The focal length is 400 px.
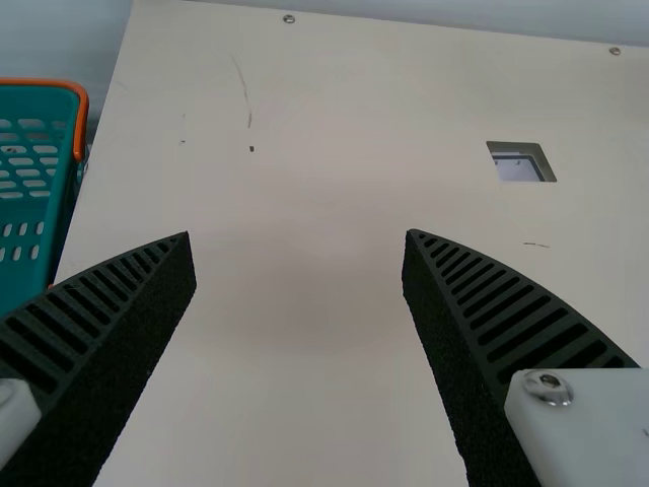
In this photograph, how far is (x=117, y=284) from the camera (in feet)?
0.332

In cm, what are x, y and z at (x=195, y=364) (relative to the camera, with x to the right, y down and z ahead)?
(-8.1, 7.9, 24.6)

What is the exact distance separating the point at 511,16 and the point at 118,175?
54.3cm

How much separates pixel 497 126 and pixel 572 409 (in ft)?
1.332

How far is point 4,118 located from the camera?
0.425 meters

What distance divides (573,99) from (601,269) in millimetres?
236

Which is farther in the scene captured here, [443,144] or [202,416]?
[443,144]

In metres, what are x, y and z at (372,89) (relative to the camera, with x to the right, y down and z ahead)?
(0.050, -0.154, 0.413)

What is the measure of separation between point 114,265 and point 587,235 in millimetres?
382

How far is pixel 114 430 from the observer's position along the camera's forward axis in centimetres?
8.8

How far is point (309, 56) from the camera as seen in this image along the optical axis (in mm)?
426

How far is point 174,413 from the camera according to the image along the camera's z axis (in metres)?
0.230

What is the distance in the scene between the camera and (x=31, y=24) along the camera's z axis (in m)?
0.497

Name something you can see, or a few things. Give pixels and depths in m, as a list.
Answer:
- basket [31,183]: 0.497 m

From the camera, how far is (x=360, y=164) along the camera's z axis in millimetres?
354

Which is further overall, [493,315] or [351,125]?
[351,125]

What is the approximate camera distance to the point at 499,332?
8.7 centimetres

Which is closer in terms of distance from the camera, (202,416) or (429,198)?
(202,416)
